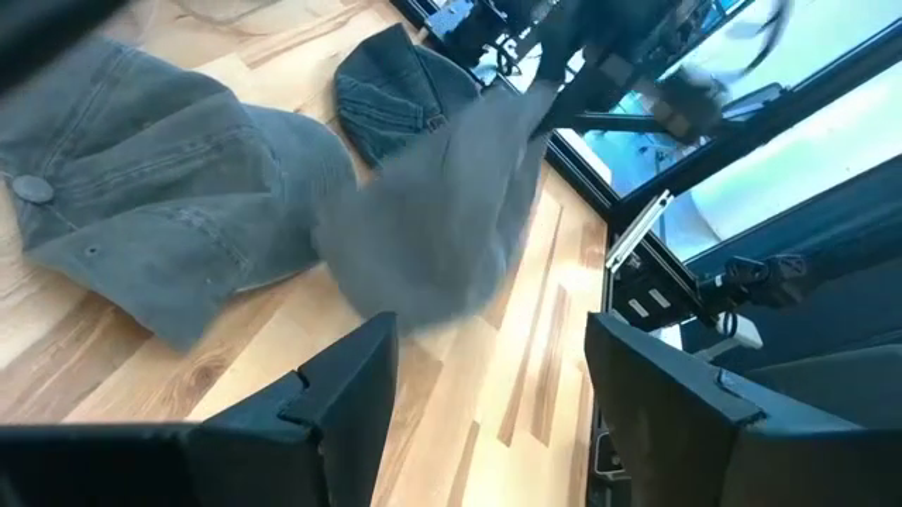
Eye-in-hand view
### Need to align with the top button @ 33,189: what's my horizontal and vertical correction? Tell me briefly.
Approximately 24.8 cm left and 0.5 cm up.

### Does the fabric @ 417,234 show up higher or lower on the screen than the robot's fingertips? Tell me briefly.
In the photo, the fabric @ 417,234 appears higher than the robot's fingertips.

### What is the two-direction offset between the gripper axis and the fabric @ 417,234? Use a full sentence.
It's 3.5 cm left and 3.5 cm down in the gripper's frame.

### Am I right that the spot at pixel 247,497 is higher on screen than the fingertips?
No.

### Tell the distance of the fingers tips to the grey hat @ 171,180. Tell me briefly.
25.7 cm in a straight line.

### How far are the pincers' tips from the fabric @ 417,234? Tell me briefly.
About 20.5 cm straight-line.

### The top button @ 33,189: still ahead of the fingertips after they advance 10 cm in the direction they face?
yes

